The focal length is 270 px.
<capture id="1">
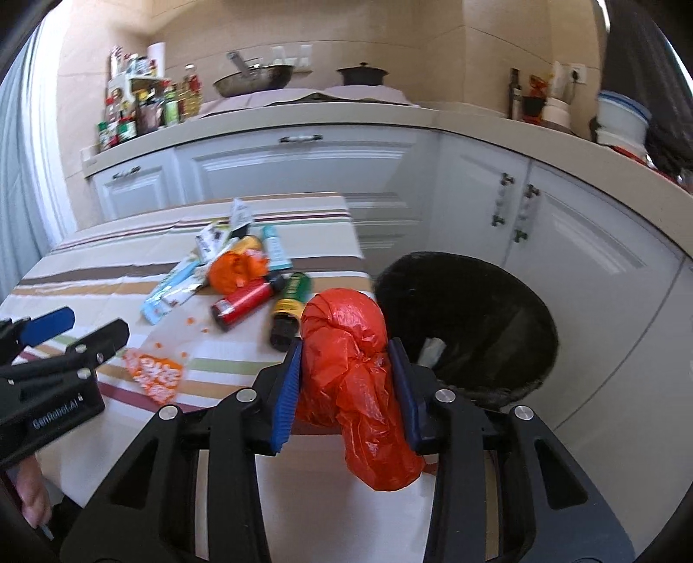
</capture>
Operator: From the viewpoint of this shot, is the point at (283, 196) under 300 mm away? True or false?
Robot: False
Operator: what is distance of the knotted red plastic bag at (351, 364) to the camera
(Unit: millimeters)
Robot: I'd estimate 96 mm.
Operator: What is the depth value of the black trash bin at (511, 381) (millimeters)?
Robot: Approximately 319 mm.
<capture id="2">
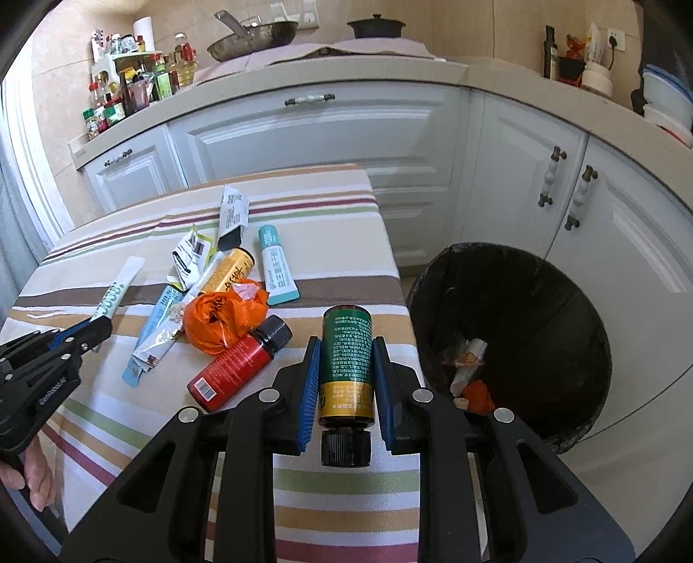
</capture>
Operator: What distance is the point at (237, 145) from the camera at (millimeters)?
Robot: The depth is 581 mm.
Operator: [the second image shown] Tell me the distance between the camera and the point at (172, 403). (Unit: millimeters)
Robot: About 130 mm.
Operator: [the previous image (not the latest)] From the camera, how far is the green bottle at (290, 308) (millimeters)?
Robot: Estimated at 185 mm.
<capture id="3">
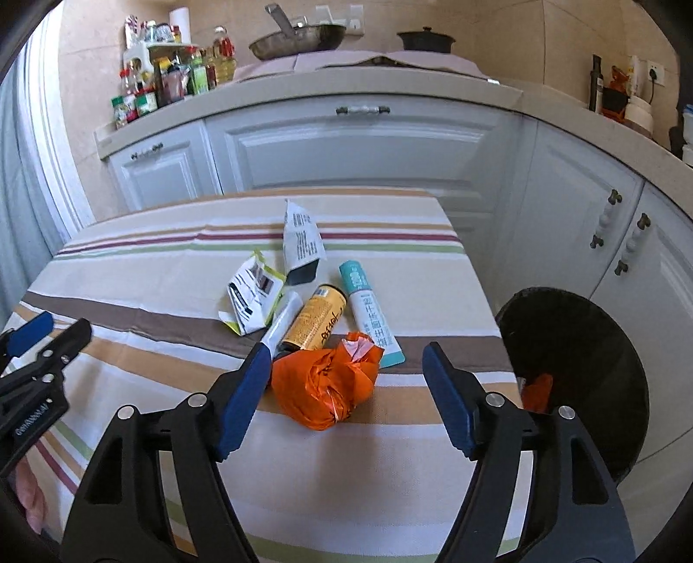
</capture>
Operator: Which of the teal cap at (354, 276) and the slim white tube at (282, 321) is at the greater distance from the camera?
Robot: The teal cap lies farther out.
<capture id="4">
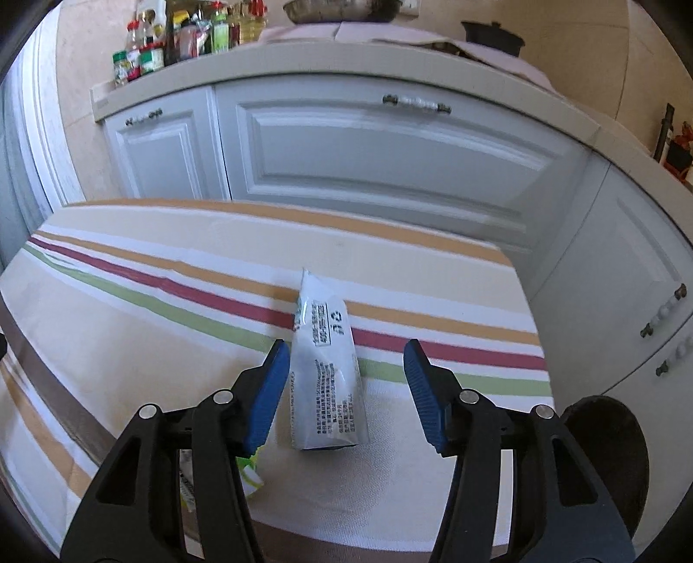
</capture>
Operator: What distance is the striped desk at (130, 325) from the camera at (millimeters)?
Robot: 144 mm or so.
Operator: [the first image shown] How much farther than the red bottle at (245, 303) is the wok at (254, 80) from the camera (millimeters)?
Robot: The wok at (254, 80) is farther by 474 mm.
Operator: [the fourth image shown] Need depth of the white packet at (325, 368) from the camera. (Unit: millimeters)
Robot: Estimated at 117 mm.
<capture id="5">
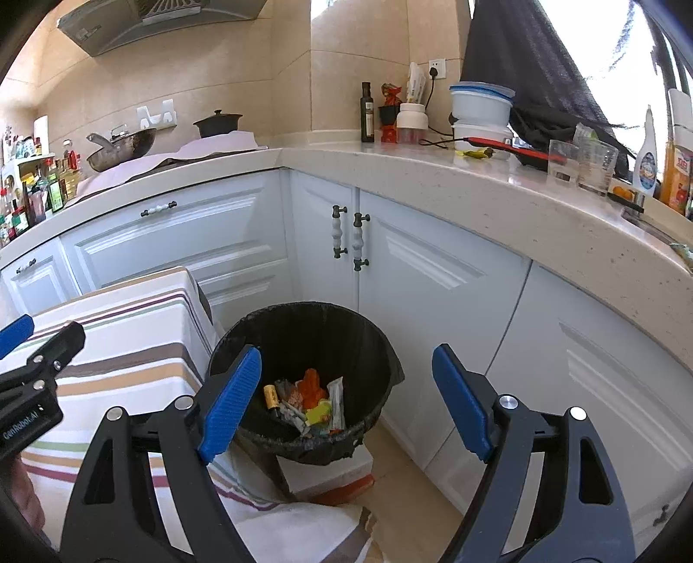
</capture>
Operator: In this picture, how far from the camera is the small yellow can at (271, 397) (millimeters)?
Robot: Estimated at 439 mm.
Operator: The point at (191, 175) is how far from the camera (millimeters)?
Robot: Somewhere near 608 mm.
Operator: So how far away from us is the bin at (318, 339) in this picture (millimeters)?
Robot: Roughly 475 mm.
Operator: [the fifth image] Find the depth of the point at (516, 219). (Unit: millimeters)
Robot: Roughly 201 mm.
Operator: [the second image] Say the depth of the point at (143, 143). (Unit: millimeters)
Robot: That's 498 mm.
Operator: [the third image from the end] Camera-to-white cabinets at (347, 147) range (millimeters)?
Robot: Close to 572 mm.
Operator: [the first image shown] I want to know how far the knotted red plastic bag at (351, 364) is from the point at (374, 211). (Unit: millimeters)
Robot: It's about 777 mm.
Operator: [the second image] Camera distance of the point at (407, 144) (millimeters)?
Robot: Roughly 628 mm from the viewpoint.
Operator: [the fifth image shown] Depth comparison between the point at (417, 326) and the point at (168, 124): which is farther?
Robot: The point at (168, 124) is deeper.
